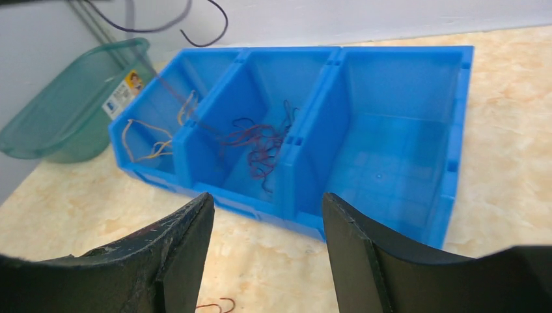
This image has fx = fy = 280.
How do the spot at (299, 60) and the spot at (141, 260) compare, which is closer to the camera?
[1] the spot at (299, 60)
[2] the spot at (141, 260)
2

Is distance camera to the spot at (73, 156) smaller than 40 cm?
[1] No
[2] Yes
1

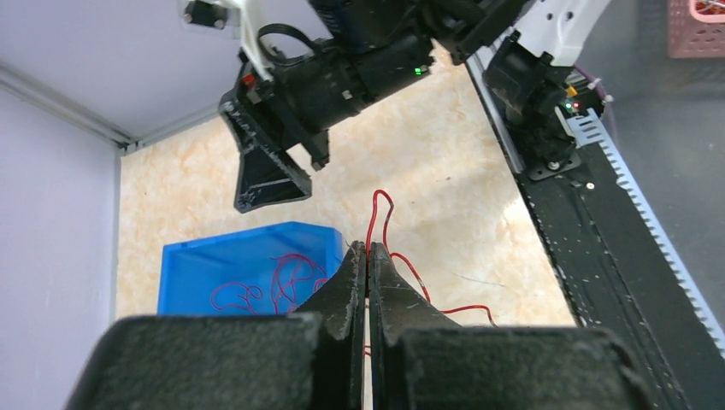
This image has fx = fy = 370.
How do the spot at (429, 207) and the spot at (187, 178) compare, which is closer to the camera?
[1] the spot at (187, 178)
[2] the spot at (429, 207)
2

Is distance camera to the spot at (471, 242) smaller than 40 cm?
[1] Yes
[2] No
2

